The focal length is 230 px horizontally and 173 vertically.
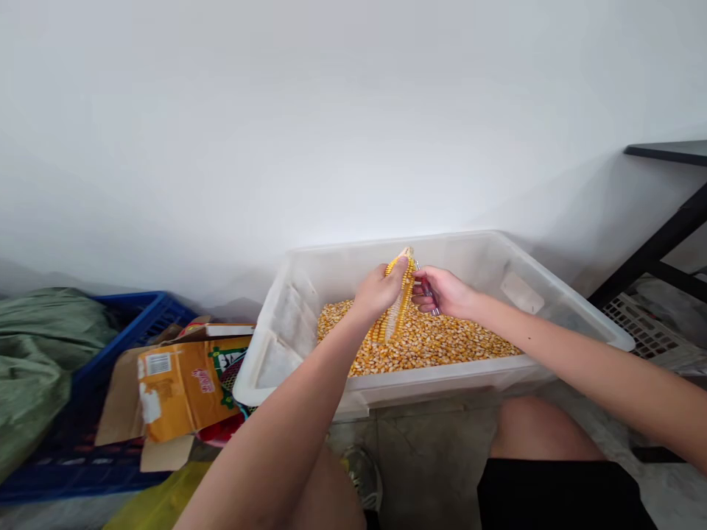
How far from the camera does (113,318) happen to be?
71.5cm

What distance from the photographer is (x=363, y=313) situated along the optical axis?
0.934 ft

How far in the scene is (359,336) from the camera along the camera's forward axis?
27.7 centimetres

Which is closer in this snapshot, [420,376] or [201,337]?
[420,376]

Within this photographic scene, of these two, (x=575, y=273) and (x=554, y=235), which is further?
(x=575, y=273)

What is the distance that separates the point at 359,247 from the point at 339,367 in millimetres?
362

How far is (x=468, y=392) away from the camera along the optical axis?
417 millimetres

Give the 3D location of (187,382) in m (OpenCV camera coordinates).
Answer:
(-0.315, 0.302, 0.506)

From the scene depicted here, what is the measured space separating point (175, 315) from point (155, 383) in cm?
32.9

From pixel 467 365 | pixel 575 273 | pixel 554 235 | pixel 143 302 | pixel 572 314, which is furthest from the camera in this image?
pixel 143 302

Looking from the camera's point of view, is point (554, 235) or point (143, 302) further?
point (143, 302)

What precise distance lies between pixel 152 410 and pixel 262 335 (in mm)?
298

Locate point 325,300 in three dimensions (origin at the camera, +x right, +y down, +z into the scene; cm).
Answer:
(-7.5, 14.1, 70.6)

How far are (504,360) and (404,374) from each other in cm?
12.5

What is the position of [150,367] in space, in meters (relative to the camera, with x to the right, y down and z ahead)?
(-0.366, 0.253, 0.491)

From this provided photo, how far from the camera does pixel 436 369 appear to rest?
0.877 ft

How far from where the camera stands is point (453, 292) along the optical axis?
0.987 ft

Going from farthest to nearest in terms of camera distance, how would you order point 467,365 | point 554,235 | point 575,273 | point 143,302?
1. point 143,302
2. point 575,273
3. point 554,235
4. point 467,365

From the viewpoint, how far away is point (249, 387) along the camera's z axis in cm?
29.5

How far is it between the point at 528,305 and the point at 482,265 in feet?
0.56

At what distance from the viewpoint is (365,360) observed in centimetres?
49.4

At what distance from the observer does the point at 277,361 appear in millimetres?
369

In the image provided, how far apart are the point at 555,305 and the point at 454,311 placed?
0.20 meters
